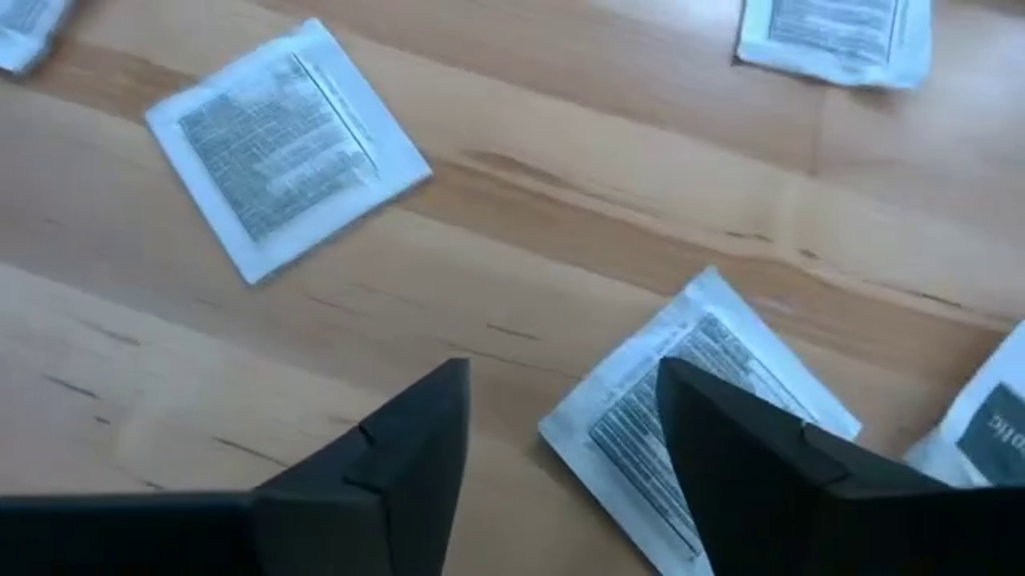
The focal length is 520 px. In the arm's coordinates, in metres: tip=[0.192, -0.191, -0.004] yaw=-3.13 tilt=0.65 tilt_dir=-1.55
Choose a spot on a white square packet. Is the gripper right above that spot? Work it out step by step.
White square packet: pixel (638, 440)
Spot straight below the gripper: (567, 380)
Gap right in the image ≈ 0.016 m
Gap up in the image ≈ -0.013 m
Image right, in the arm's axes = (cos(yaw), sin(yaw)) = (cos(-3.13), sin(-3.13)) = (-1.000, -0.012)
Image up, in the arm's axes = (-sin(yaw), cos(yaw)) = (0.012, -1.000)
Move = gap right × image right + gap up × image up = 0.016 × (-1.000, -0.012) + (-0.013) × (0.012, -1.000) = (-0.016, 0.013) m
Target = tip + move = (0.192, -0.191) + (-0.016, 0.013) = (0.176, -0.178) m
Distance to move = √((-0.016)² + 0.013²) = 0.021 m
Lined up (within 0.02 m)? 0.021 ≥ 0.02, so no
